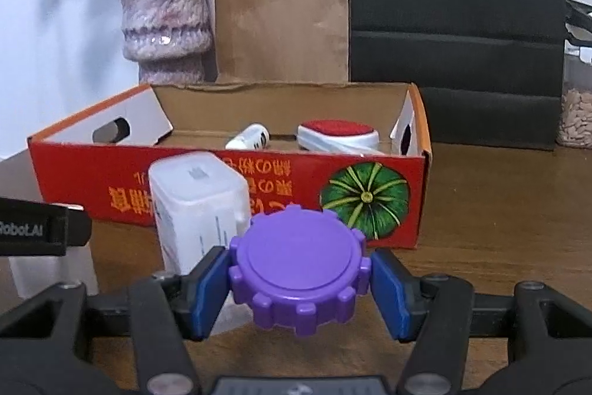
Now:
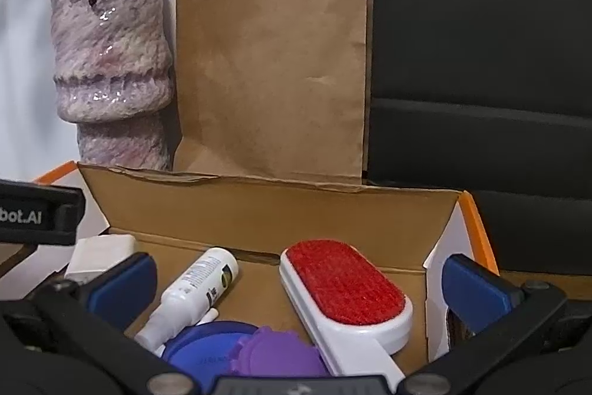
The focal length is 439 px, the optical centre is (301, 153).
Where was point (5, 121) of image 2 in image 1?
[57, 79]
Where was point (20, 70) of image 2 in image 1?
[74, 35]
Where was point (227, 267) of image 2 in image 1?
[263, 134]
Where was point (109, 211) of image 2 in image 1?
[174, 117]
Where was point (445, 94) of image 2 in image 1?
[397, 26]
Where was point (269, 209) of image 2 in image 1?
[288, 103]
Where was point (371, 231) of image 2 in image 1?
[354, 113]
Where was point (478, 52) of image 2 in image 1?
out of view
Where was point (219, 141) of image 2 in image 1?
[248, 71]
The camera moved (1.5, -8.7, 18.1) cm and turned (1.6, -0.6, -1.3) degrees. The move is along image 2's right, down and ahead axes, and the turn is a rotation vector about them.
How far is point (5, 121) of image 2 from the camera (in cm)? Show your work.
Match in image 1: (57, 79)
Lens distortion: too large to triangulate
Depth by eye ≈ 63.6 cm
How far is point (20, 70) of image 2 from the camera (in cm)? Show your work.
Match in image 1: (74, 35)
Lens distortion: too large to triangulate
Depth by eye ≈ 58.7 cm
